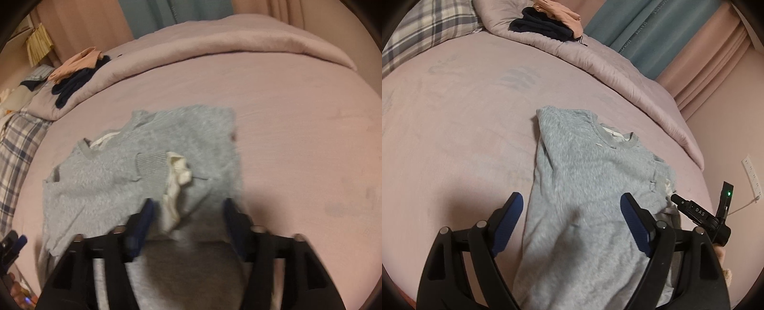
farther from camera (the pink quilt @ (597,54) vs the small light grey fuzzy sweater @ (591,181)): The pink quilt.
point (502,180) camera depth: 16 centimetres.
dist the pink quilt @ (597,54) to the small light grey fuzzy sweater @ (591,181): 56 centimetres.
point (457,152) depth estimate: 14 centimetres.
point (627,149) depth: 32 centimetres.
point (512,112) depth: 23 centimetres.
